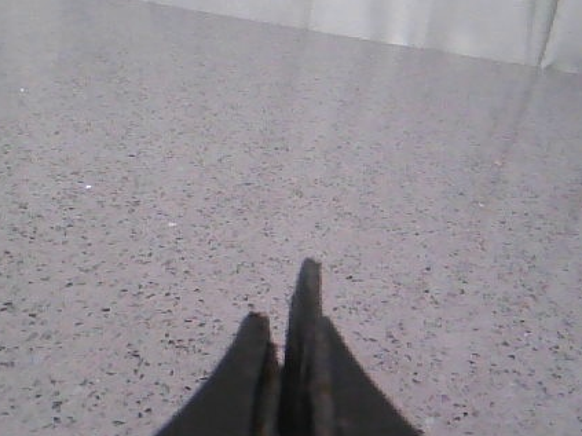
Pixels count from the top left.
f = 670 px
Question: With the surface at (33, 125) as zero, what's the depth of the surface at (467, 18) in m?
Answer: Approximately 0.346 metres

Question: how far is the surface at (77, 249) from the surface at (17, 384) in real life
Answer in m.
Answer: Approximately 0.082 metres

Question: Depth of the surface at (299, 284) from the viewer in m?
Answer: Approximately 0.133 metres

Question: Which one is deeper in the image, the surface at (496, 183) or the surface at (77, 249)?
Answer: The surface at (496, 183)

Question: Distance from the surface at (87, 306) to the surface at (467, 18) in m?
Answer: Approximately 0.613 metres

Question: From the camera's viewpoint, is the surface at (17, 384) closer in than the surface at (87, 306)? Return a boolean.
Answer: True

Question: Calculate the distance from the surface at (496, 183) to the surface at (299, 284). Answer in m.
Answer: Approximately 0.314 metres

